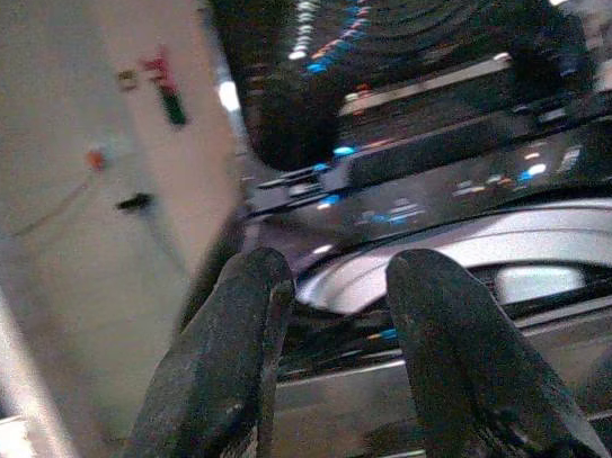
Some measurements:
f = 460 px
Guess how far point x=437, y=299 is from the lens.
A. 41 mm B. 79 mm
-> B.
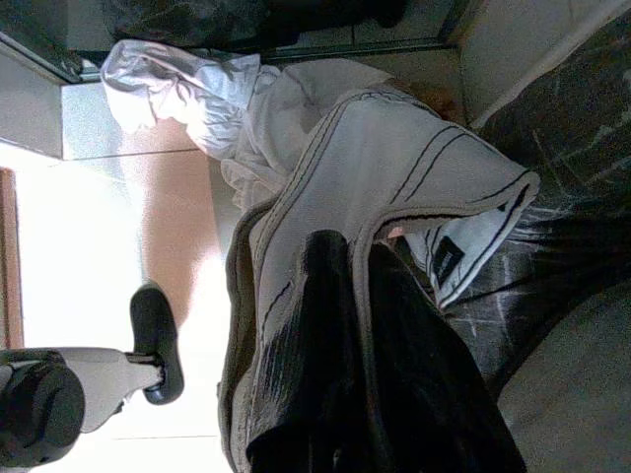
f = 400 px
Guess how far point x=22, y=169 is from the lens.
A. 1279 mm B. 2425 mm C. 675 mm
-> C.
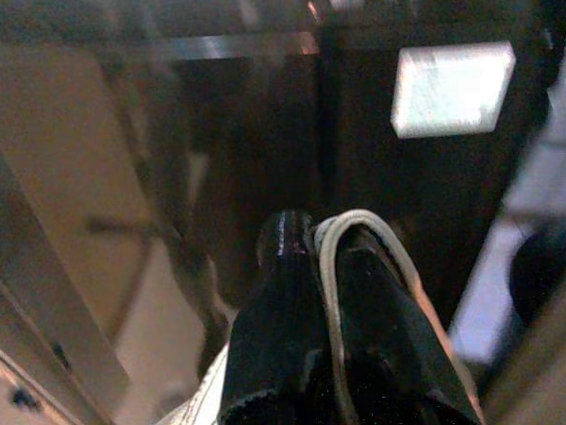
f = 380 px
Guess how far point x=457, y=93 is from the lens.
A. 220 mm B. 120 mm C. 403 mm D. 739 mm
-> A.
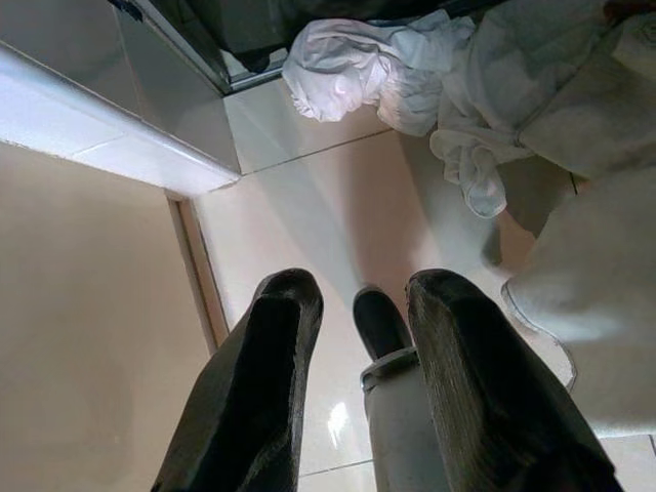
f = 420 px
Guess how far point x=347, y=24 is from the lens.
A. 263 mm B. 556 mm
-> B.
